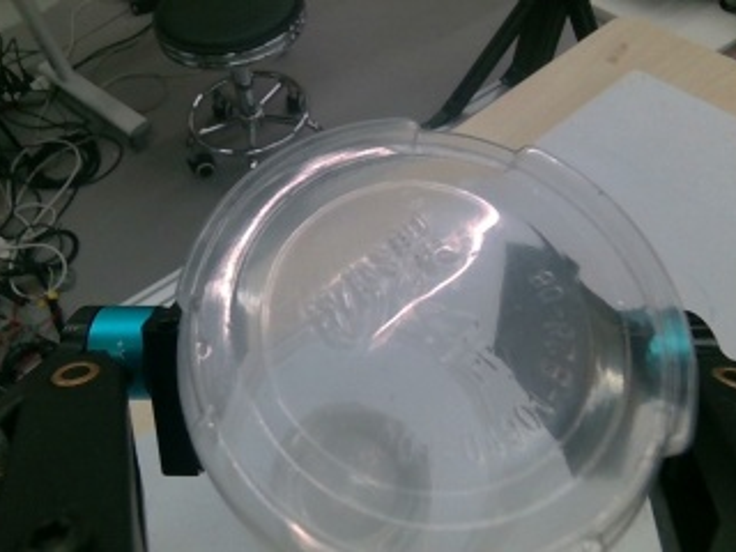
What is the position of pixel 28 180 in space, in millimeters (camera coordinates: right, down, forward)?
(-937, -264, 1302)

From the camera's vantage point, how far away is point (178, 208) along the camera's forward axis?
4.227ft

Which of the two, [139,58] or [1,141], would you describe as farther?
[139,58]

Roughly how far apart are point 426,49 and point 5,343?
1.439 meters

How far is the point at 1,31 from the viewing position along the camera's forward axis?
1.678 metres

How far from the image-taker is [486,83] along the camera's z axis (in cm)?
140.6

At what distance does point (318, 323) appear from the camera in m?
0.074

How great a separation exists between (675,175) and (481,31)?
1.400 m

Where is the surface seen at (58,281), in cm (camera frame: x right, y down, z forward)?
(-75.4, 1.4, 115.7)

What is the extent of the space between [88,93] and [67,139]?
15.4 cm

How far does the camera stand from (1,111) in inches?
57.47

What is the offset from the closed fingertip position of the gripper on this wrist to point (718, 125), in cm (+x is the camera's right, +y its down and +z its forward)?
(32.7, -14.9, 37.8)

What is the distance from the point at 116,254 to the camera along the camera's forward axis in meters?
1.212

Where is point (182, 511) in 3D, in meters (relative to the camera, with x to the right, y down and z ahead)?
(-0.119, 0.151, 0.310)

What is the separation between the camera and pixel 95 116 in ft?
4.657

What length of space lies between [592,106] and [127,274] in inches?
42.00

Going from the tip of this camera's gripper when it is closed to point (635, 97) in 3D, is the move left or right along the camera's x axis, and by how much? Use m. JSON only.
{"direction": "right", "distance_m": 0.264}

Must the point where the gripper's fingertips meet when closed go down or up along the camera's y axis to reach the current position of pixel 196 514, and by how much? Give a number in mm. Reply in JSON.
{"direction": "down", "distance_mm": 145}

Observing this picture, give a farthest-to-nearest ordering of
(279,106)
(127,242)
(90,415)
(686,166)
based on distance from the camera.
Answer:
(279,106) > (127,242) > (686,166) > (90,415)

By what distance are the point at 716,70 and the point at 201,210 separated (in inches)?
42.91

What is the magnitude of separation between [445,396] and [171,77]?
176.7cm

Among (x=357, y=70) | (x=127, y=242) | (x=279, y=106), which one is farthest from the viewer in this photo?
(x=357, y=70)

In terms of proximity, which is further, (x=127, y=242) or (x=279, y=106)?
(x=279, y=106)

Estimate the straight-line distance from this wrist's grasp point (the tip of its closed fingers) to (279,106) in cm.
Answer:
133.4

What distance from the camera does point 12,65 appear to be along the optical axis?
5.062 feet

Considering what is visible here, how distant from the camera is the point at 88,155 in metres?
1.367

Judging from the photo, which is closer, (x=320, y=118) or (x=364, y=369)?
(x=364, y=369)
